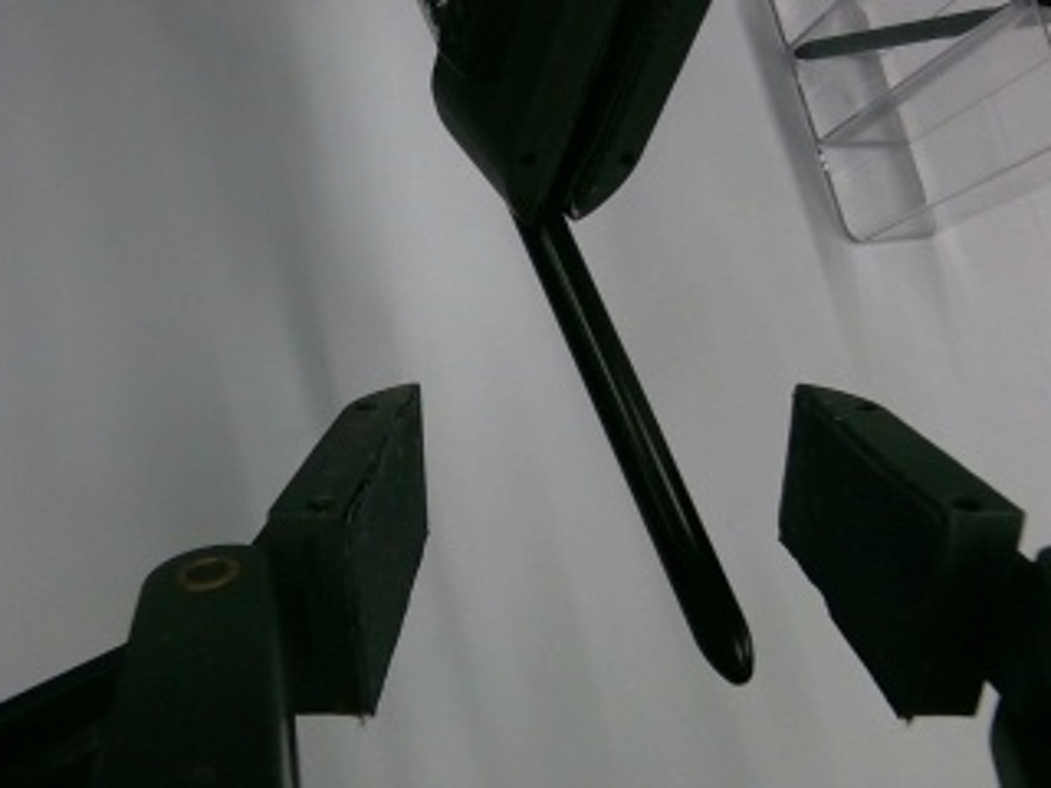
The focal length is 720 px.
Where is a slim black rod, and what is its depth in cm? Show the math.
Pixel: (717, 622)
Endpoints: (539, 224), (744, 682)
Apparent size = sqrt((744 - 539)^2 + (682 - 224)^2) = 502 px
True size: about 7.0 cm
Depth = focal length * true size / apparent size = 720 * 7.0 / 502 = 10.0 cm
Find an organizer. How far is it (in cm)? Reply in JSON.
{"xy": [957, 113], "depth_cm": 23.2}
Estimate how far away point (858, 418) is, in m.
0.085
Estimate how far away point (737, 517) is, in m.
0.229
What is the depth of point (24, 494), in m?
0.152
